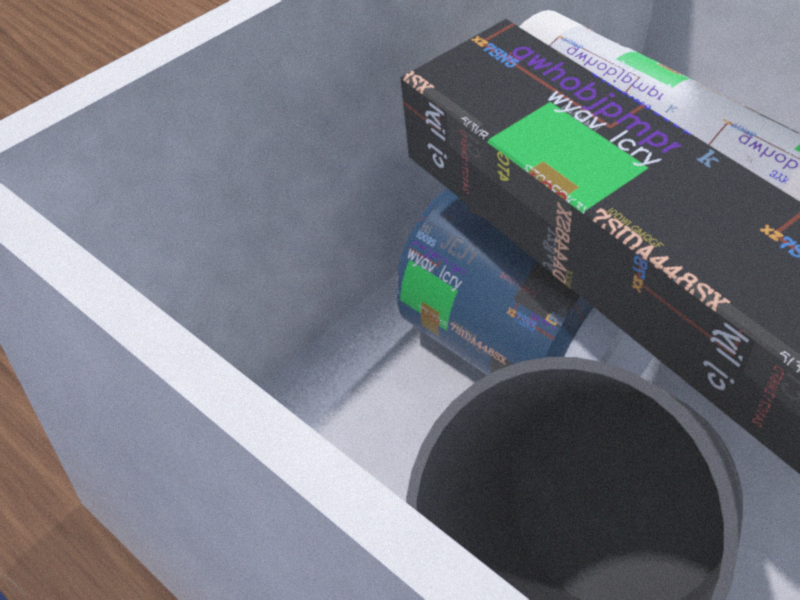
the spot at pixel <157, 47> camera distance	27 cm
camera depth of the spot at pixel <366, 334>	41 cm
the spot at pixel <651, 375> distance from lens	40 cm
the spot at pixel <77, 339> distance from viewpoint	22 cm
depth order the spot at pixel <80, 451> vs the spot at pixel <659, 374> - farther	the spot at pixel <659, 374>
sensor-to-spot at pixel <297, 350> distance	40 cm
